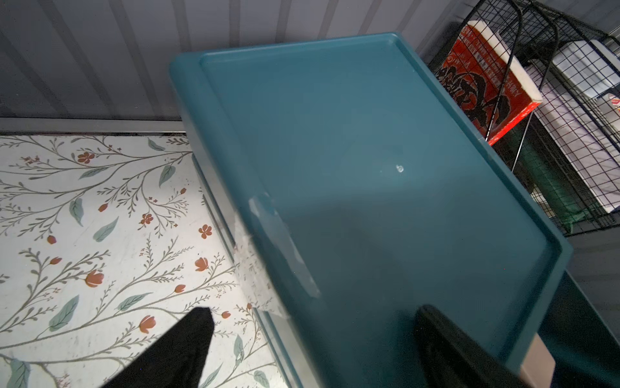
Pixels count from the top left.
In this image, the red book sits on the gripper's right.
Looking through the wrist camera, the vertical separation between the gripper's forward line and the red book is 8.8 centimeters up.
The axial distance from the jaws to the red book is 28.4 centimeters.
